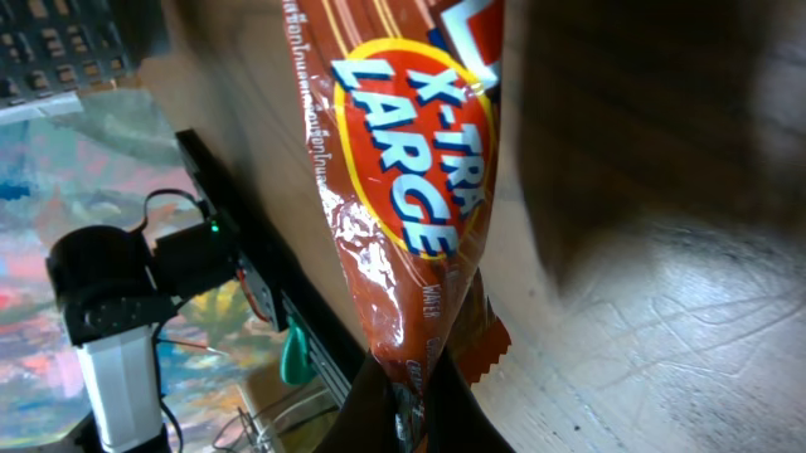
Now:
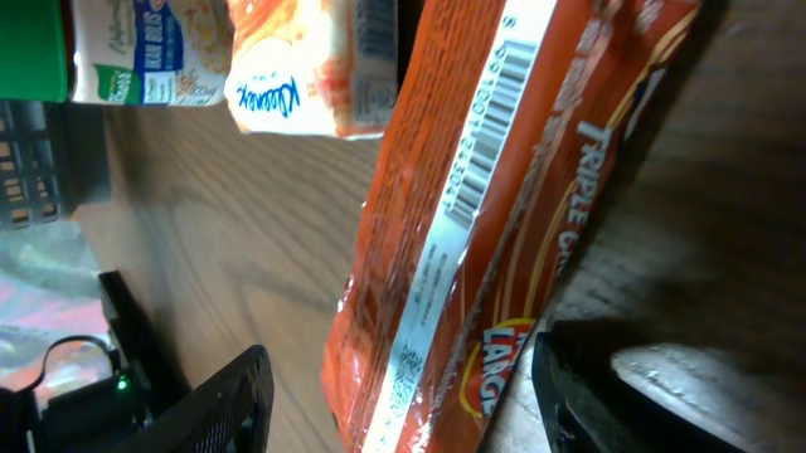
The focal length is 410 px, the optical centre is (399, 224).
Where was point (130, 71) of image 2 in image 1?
out of view
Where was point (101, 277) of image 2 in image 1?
[178, 136]
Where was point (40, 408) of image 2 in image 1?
[151, 246]
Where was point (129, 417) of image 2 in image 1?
[225, 257]
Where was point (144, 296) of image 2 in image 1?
[222, 151]
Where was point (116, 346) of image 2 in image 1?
[203, 197]
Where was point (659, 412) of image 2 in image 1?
on the gripper
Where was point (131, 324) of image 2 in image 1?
[213, 178]
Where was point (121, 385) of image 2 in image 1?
[214, 229]
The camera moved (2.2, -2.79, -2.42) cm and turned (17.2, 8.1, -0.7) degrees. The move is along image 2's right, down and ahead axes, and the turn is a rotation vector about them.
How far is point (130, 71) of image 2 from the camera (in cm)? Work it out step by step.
Same point in image 1: out of view, so can't triangulate
Depth ≈ 14.7 cm
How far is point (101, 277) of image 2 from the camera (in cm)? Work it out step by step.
Same point in image 1: (178, 136)
Lens distortion: small
With the camera's turn undone = (178, 136) rotated by (-17.2, -8.1, 0.7) degrees = (103, 255)
Shift in y = 255 - 277 = -22 px
Pixels from centre = 255 - 224 = 31 px
Depth = (focal length * move down - pixels from centre * move ahead) / shift = (410 * (-2.79) - 31 * (-2.42)) / (-22) = (-1143.9 - (-75.02)) / (-22) = -1068.88 / (-22) = 48.6 cm
